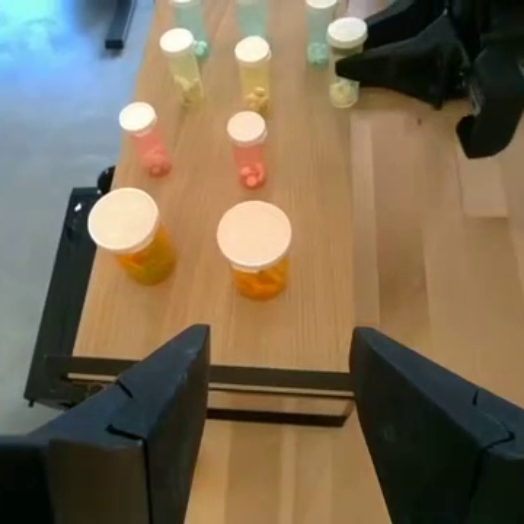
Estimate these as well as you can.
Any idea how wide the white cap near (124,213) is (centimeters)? 4.6 cm.
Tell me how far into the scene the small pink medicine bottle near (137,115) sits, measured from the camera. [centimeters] 35.8 cm.
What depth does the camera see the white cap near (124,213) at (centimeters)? 31.6 cm.
